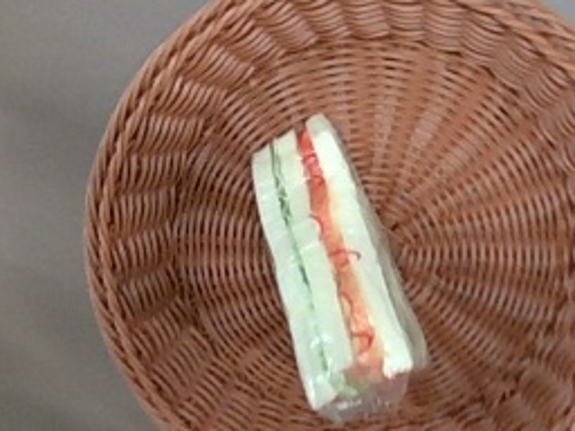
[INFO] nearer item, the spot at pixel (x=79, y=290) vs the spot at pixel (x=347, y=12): the spot at pixel (x=347, y=12)
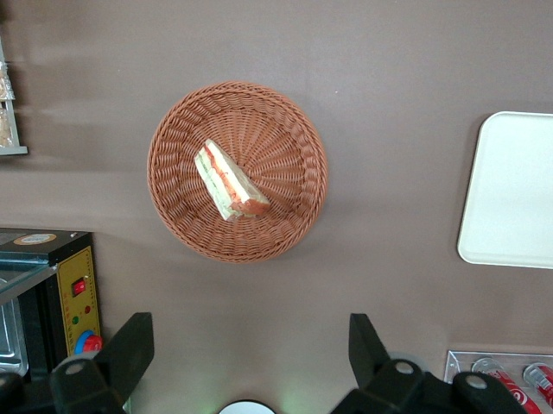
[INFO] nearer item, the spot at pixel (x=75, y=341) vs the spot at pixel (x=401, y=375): the spot at pixel (x=401, y=375)
